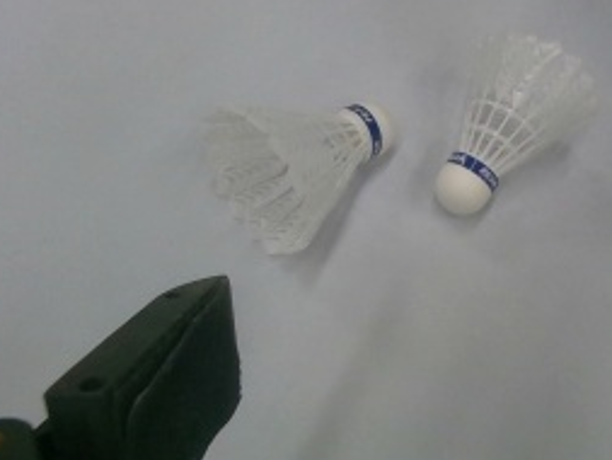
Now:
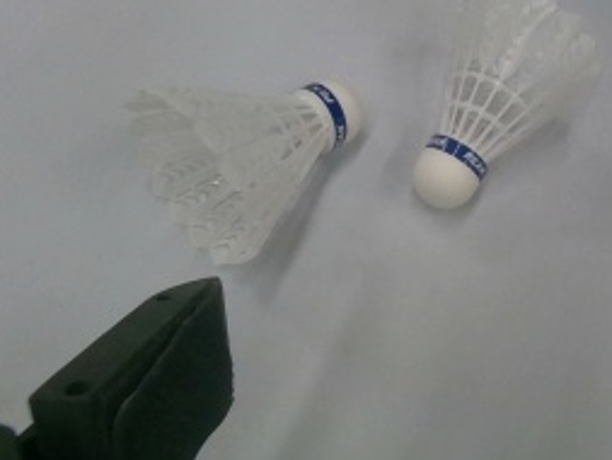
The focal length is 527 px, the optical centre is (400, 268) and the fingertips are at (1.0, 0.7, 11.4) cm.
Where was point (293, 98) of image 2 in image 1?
[339, 116]
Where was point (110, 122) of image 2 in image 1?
[178, 129]
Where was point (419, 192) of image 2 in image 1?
[440, 200]
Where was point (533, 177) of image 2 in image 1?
[537, 191]
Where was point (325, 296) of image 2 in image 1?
[358, 285]
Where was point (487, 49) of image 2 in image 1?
[502, 82]
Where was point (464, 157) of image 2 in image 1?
[479, 172]
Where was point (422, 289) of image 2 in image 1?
[440, 283]
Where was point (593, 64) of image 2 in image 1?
[592, 98]
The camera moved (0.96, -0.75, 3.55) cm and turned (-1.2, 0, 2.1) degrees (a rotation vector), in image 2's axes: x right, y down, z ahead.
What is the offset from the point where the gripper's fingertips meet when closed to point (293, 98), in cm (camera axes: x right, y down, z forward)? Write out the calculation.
In image 1: (339, 116)
Lens distortion: small
With the camera's turn undone = (339, 116) rotated by (1.2, 0, -2.1) degrees = (333, 106)
Disparity in x = 333 − 293 = 40 px
Pixels from centre = 333 − 400 = -67 px
Depth = (focal length × move right − pixels from centre × move ahead) / disparity = (527 × 0.96 − (-67) × 3.55) / 40 = (505.92 − (-237.85)) / 40 = 743.77 / 40 = 18.6 cm
Right of the camera = (x − centre x) × depth / focal length = (293 − 400) × 18.6 / 527 = -3.8 cm
Down from the camera = (y − centre y) × depth / focal length = (98 − 268) × 18.6 / 527 = -6.0 cm
From the fingertips = (right, down, depth) − fingertips = (-3.8, -6.0, 18.6) − (1.0, 0.7, 11.4) = (-4.8, -6.7, 7.2) cm
Between the fingers? no
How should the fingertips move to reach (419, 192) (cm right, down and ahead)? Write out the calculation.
In image 1: (440, 200)
Lens distortion: small
With the camera's turn undone = (440, 200) rotated by (1.2, 0, -2.1) degrees = (437, 187)
Disparity in x = 437 − 419 = 18 px
Pixels from centre = 437 − 400 = 37 px
Depth = (focal length × move right − pixels from centre × move ahead) / disparity = (527 × 0.96 − 37 × 3.55) / 18 = (505.92 − 131.35) / 18 = 374.57 / 18 = 20.8 cm
Right of the camera = (x − centre x) × depth / focal length = (419 − 400) × 20.8 / 527 = 0.7 cm
Down from the camera = (y − centre y) × depth / focal length = (192 − 268) × 20.8 / 527 = -3.0 cm
From the fingertips = (right, down, depth) − fingertips = (0.7, -3.0, 20.8) − (1.0, 0.7, 11.4) = (-0.3, -3.7, 9.4) cm
Between the fingers? no
